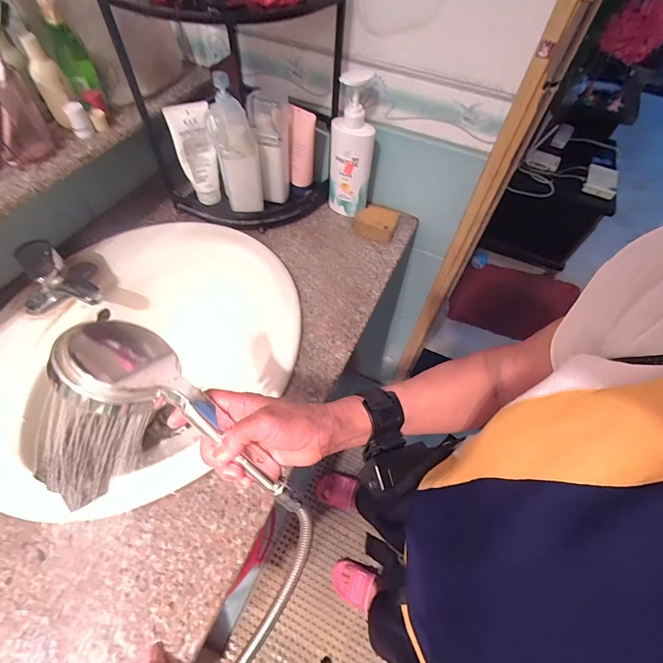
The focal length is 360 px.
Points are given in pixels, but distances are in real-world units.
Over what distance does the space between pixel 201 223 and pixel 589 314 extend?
688 millimetres

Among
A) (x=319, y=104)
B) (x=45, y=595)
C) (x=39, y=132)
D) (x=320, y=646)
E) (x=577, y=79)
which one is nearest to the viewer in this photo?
(x=45, y=595)

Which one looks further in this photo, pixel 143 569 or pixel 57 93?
pixel 57 93

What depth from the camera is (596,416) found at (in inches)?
7.50

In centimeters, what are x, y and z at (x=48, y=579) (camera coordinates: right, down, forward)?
(-32.3, 28.3, 40.6)

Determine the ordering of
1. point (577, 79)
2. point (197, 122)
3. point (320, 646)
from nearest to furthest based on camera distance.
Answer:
point (197, 122), point (320, 646), point (577, 79)

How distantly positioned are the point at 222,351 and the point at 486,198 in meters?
0.618

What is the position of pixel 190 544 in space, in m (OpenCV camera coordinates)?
(-0.171, 0.258, 0.432)

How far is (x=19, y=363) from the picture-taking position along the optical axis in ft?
1.773

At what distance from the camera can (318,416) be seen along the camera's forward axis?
0.318 meters

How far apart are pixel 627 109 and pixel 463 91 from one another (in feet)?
5.032

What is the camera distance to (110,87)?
634 millimetres

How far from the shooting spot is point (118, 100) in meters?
0.634

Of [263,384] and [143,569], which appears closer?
[143,569]

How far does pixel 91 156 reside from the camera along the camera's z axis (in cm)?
56.3

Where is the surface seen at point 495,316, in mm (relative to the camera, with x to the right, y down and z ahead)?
(708, -65, 1538)

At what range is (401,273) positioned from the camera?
115.0 cm

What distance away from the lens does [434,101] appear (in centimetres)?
61.5

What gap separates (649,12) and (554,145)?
46.6 centimetres

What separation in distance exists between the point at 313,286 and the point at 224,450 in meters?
0.419

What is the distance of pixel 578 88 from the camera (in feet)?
4.614

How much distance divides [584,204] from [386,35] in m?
1.252

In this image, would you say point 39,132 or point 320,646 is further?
point 320,646
